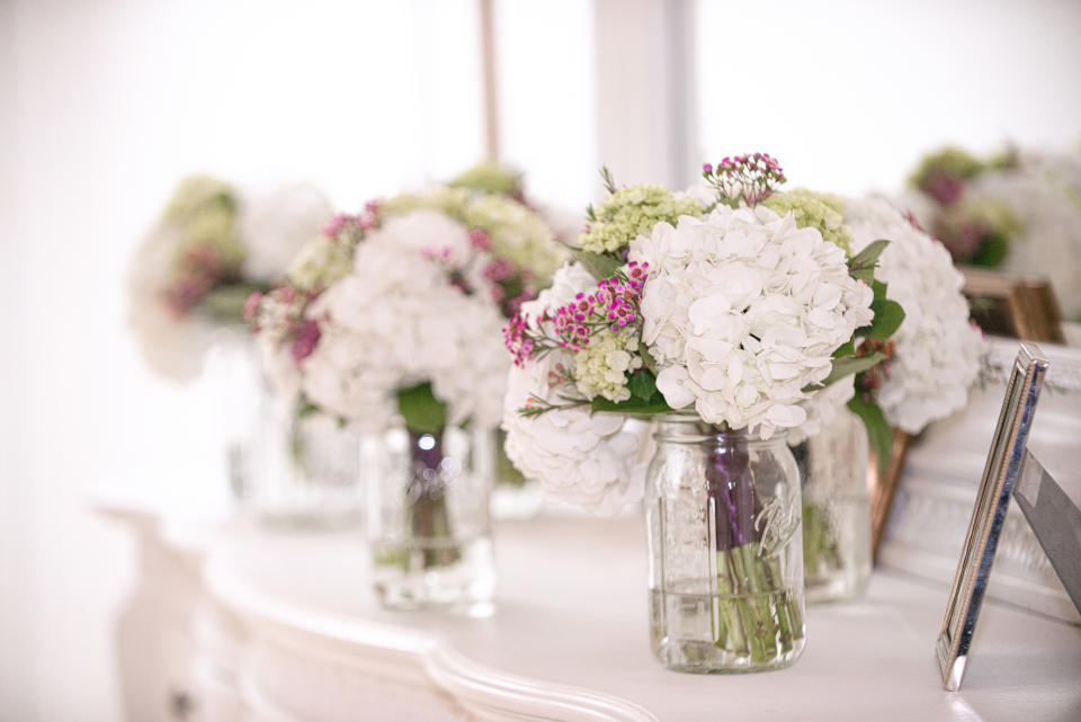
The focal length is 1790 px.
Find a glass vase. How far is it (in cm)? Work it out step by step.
Position in the image: (724, 550)
Edge pixels: (711, 426), (733, 671)
Size in pixels = sqrt((733 - 711)**2 + (671 - 426)**2) = 246 px
Real size ~ 16.6 cm
Distance from the camera = focal length * real size / size in pixels = 1790 * 16.6 / 246 = 120.8 cm
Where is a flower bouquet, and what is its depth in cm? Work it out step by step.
Position in the image: (706, 388)
Edge pixels: (697, 667), (706, 167)
Size in pixels = sqrt((706 - 697)**2 + (667 - 167)**2) = 500 px
Real size ~ 33.0 cm
Distance from the camera = focal length * real size / size in pixels = 1790 * 33.0 / 500 = 118.1 cm
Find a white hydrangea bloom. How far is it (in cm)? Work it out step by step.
Position in the image: (744, 314)
Edge pixels: (679, 220), (805, 418)
Size in pixels = sqrt((805 - 679)**2 + (418 - 220)**2) = 235 px
Real size ~ 14.6 cm
Distance from the camera = focal length * real size / size in pixels = 1790 * 14.6 / 235 = 111.2 cm
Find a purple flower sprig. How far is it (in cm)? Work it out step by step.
Position in the image: (581, 317)
Edge pixels: (509, 350), (644, 285)
Size in pixels = sqrt((644 - 509)**2 + (350 - 285)**2) = 150 px
Real size ~ 9.6 cm
Distance from the camera = focal length * real size / size in pixels = 1790 * 9.6 / 150 = 114.6 cm
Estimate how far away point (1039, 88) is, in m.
1.46
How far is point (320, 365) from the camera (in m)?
1.43
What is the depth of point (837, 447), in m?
1.40
